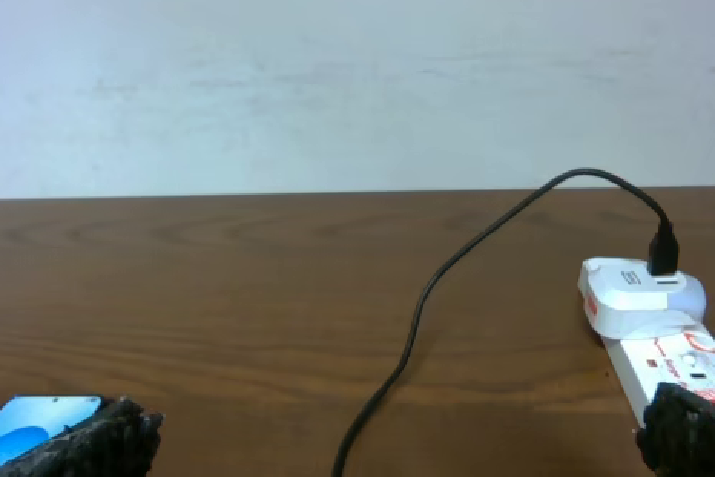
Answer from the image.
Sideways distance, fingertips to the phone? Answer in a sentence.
Measured sideways from the fingers, the position of the phone is 230 millimetres left.
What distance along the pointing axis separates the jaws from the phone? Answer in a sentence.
Moving straight along its axis, the tool tip reaches the level of the phone after 178 millimetres.
